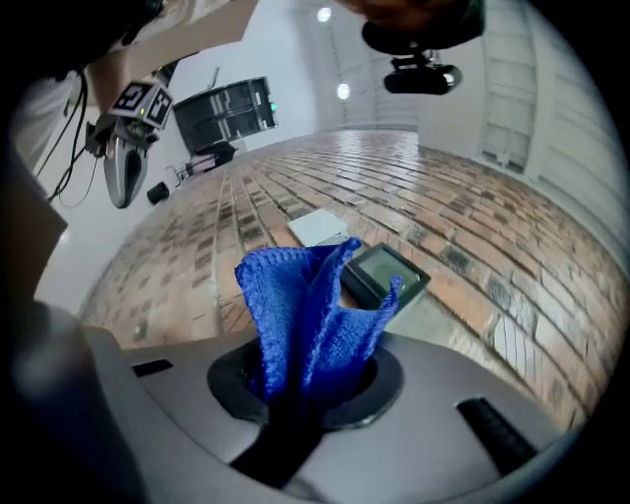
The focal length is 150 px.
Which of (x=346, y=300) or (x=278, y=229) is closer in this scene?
(x=346, y=300)

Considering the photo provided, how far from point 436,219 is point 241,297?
375 mm

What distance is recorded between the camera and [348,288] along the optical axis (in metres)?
0.17

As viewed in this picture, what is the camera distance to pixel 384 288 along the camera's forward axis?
6.22 inches

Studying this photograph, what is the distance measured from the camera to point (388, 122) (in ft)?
9.55

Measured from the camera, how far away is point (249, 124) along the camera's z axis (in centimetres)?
308.1

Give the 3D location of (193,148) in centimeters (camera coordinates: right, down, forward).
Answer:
(-315.2, -261.5, 275.6)

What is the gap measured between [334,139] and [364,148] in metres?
0.83

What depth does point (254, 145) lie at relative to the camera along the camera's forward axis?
3.45 meters

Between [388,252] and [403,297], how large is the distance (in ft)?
0.23

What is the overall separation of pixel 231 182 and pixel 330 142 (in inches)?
40.22

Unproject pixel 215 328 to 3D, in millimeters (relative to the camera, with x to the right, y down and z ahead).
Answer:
(-138, 109, 168)

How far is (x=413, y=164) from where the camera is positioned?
484 millimetres

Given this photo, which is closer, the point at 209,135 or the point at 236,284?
the point at 236,284

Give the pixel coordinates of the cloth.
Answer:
[307, 310]

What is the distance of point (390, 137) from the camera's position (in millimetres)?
1187

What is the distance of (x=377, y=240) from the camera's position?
233mm

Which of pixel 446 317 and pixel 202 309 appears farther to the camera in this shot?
pixel 202 309

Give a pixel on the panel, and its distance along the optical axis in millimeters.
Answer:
(386,274), 171 millimeters
